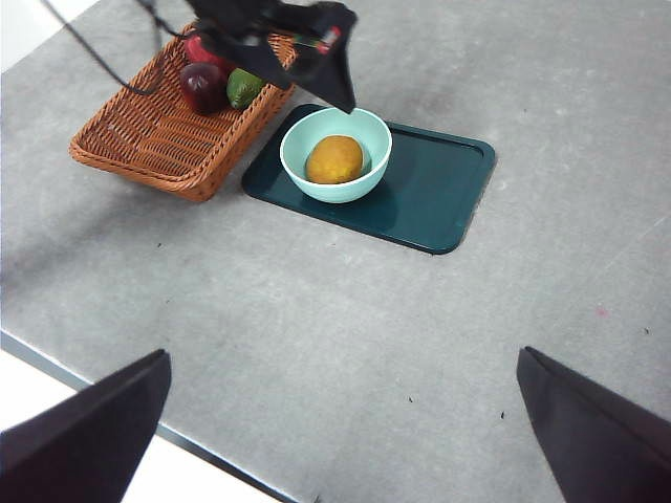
left or right to line up w/ the orange fruit? Return JSON. -> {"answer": "left"}
How much approach distance remains between the fingertips and the orange fruit (millimetres)? A rough figure will do. Return JSON. -> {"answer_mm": 398}
